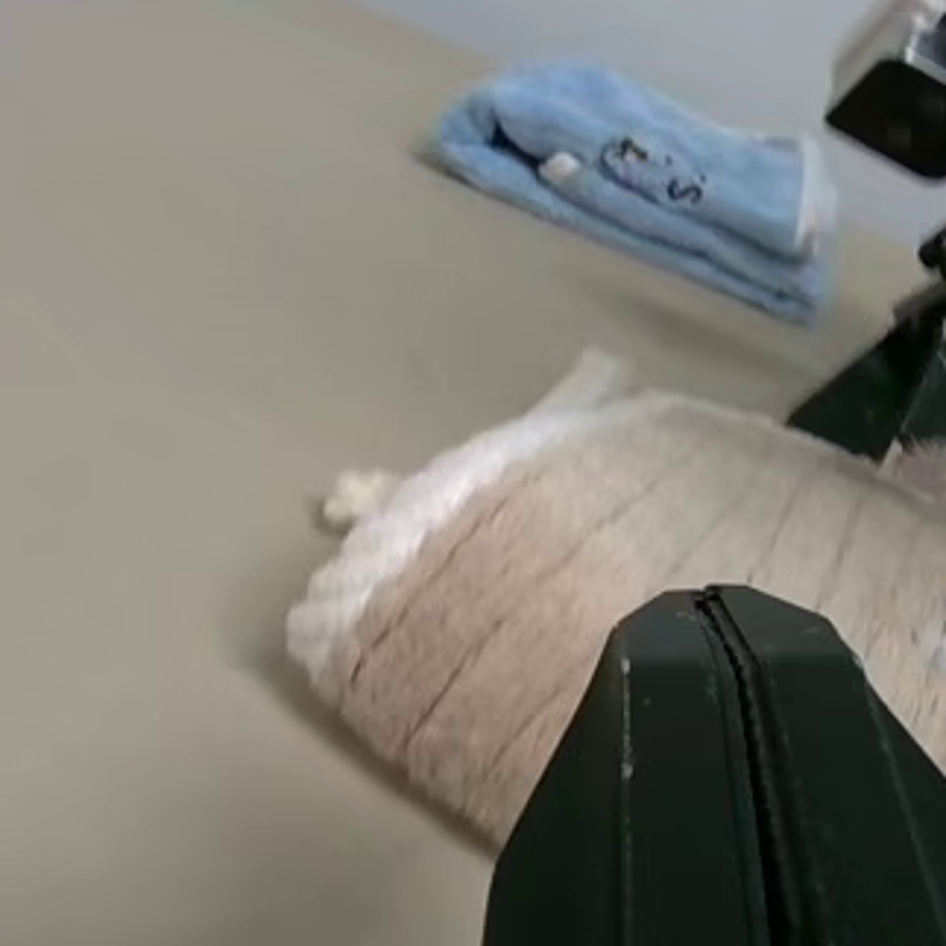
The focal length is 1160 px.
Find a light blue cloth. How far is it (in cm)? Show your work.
Position in the image: (572, 144)
Endpoints: (469, 92), (834, 245)
Apparent span = √((834 - 469)² + (245 - 92)²) = 396 px
Actual span ≈ 14.9 cm
Depth = focal length × actual span / apparent span = 1160 × 14.9 / 396 = 43.6 cm
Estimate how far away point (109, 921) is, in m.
0.132
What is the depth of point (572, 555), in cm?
16.8
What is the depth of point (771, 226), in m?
0.418
